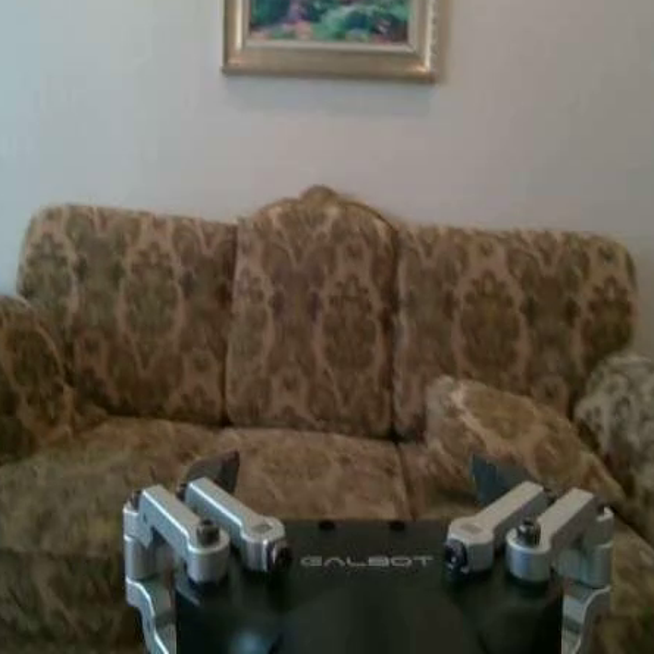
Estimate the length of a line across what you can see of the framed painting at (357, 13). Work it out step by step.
True size ≈ 79.4 cm
Edges: (226, 12), (437, 15)
Size in pixels = √((437 - 226)² + (15 - 12)²) = 211 px
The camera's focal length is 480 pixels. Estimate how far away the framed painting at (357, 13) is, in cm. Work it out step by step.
Distance from the camera = focal length · true size / size in pixels = 480 · 79.4 / 211 = 180.6 cm
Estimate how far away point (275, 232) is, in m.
1.602
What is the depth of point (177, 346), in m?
1.574
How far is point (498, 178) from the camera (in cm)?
179.5
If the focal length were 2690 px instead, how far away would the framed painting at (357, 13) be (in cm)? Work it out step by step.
Distance from the camera = focal length · true size / size in pixels = 2690 · 79.4 / 211 = 1012.3 cm
